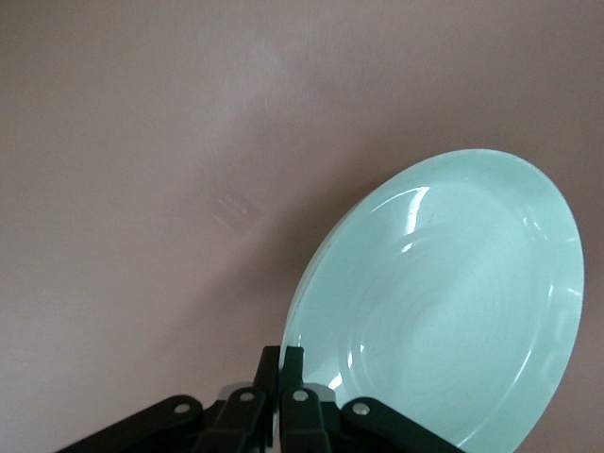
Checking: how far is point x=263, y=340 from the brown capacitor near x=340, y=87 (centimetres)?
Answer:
Not in the image.
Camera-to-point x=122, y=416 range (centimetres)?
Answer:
28.8 cm.
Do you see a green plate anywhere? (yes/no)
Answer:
Yes.
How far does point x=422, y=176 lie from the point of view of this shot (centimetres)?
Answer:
15.5 cm.
